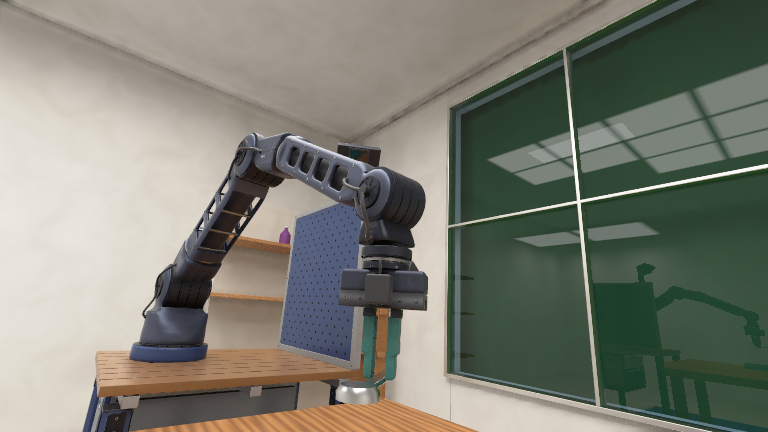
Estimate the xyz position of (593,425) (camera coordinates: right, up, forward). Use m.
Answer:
(1.142, -1.142, 1.890)

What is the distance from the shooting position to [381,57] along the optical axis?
3094 millimetres

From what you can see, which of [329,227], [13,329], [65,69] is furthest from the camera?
[65,69]

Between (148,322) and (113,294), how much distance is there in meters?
2.46

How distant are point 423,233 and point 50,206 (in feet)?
9.96

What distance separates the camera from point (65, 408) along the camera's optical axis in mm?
2578

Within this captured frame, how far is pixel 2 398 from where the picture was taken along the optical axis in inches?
94.21

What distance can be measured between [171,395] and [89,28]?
137.08 inches

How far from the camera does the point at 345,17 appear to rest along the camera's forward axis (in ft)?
8.84

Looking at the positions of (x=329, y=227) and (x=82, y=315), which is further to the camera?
(x=82, y=315)

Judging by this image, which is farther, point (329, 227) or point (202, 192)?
point (202, 192)

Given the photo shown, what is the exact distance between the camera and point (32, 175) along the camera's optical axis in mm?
2679

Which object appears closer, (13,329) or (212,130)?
(13,329)

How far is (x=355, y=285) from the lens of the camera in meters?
0.45

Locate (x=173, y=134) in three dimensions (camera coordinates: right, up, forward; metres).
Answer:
(-2.040, 0.790, 3.359)

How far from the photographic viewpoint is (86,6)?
2.75 metres

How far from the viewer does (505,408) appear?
228.3 centimetres

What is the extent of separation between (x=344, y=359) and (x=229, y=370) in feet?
1.09

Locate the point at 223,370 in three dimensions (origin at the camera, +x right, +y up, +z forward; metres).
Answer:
(-0.419, -0.403, 0.905)

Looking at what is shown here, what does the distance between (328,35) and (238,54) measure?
3.000 feet

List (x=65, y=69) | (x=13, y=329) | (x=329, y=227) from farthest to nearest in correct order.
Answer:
(x=65, y=69) → (x=13, y=329) → (x=329, y=227)

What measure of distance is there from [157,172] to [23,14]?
153.1 centimetres

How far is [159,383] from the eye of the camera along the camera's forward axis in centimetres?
73.0
